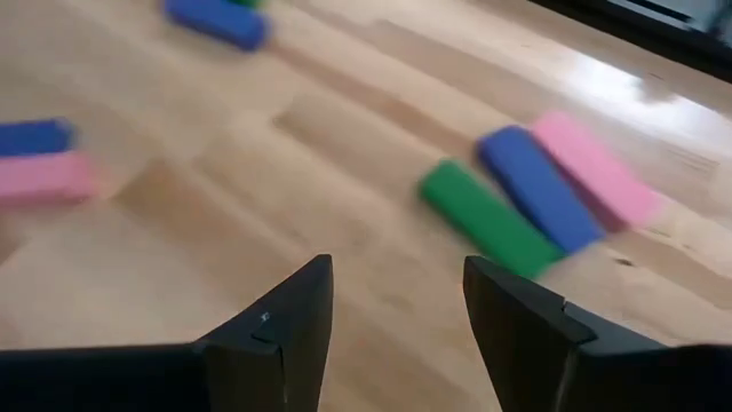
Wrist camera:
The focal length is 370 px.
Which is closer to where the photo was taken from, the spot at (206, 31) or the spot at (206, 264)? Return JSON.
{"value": "spot at (206, 264)"}
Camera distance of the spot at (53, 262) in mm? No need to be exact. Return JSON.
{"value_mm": 199}
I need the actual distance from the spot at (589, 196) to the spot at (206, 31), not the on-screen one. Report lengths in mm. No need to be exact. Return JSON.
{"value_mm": 264}
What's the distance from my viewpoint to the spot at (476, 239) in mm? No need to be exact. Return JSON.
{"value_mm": 187}
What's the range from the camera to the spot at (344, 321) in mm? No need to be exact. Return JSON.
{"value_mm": 183}
